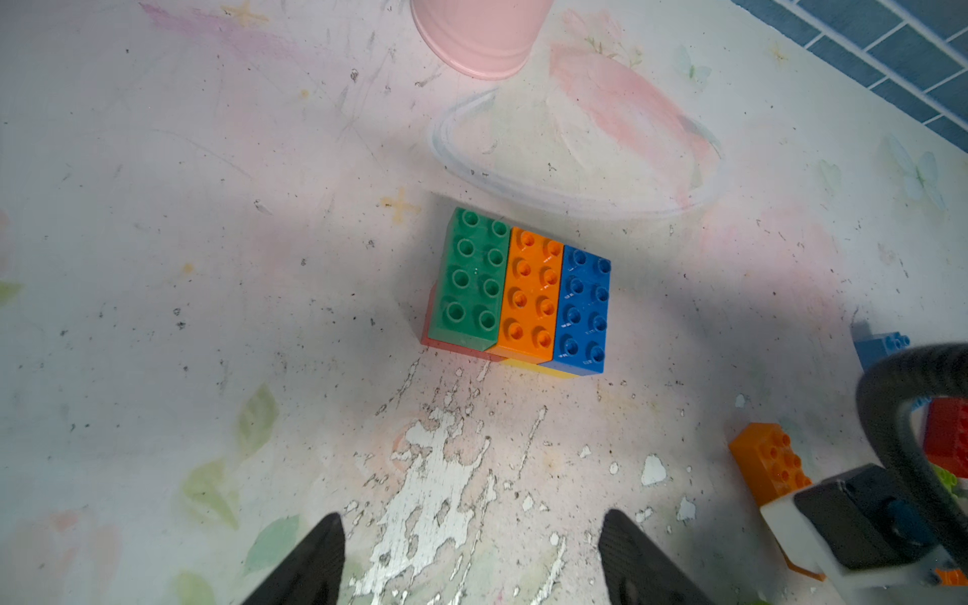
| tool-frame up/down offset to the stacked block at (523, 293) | 21 mm up |
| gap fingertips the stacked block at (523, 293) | 107 mm |
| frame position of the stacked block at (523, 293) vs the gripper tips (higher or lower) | higher |
